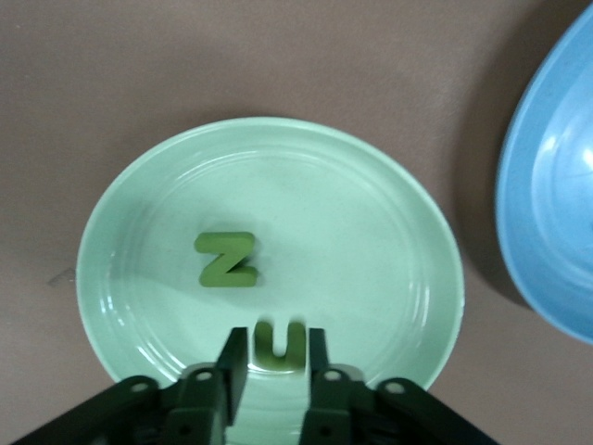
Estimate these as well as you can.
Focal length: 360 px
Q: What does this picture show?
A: A black gripper is at a green letter U over a pale green plate that also has a green letter Z on it, with part of a blue dish to the right on a brown surface.
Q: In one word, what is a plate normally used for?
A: Eating
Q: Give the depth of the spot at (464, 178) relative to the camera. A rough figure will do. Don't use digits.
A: Nineteen centimetres.
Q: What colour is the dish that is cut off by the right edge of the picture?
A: The dish at the right edge is blue.
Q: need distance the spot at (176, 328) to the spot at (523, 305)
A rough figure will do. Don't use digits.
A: Twenty-one centimetres.
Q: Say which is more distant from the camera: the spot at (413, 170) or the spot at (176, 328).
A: The spot at (176, 328).
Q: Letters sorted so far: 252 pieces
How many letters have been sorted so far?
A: 252 pieces
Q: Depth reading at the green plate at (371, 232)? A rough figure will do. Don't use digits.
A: Nineteen centimetres.
